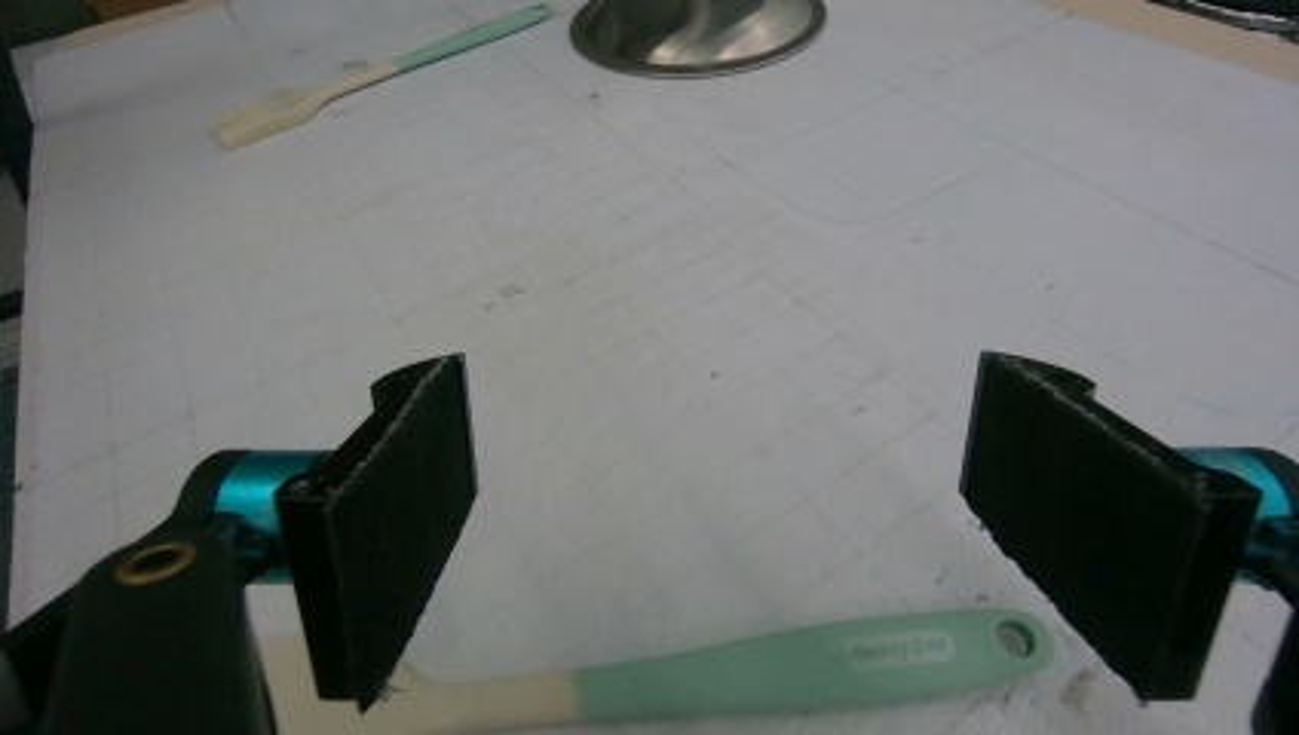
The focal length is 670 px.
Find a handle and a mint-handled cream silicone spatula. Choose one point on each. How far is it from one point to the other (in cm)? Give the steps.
Handle: at (877, 663), depth: about 14.2 cm
Mint-handled cream silicone spatula: at (277, 114), depth: about 34.8 cm
Gap in the image plane: about 31.3 cm
Depth gap = 34.8 - 14.2 = 20.6 cm
Total distance = sqrt(gap in the image plane^2 + depth gap^2) = sqrt(31.3^2 + 20.6^2) = 37.5 cm
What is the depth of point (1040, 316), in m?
0.21
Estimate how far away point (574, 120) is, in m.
0.32
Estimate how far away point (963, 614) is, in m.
0.15
